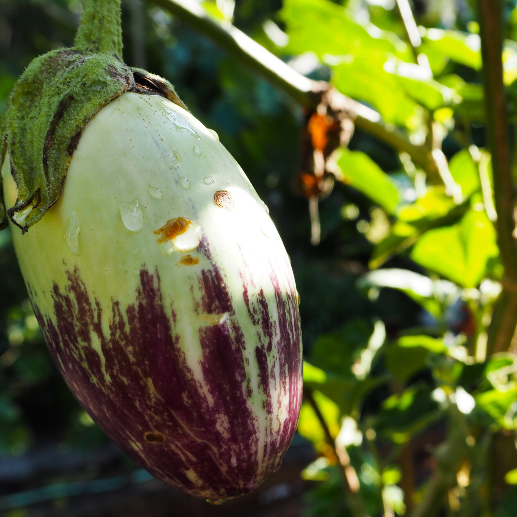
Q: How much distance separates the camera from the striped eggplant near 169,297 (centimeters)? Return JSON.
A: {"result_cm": 17.6}
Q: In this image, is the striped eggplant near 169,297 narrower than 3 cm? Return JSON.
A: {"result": false}
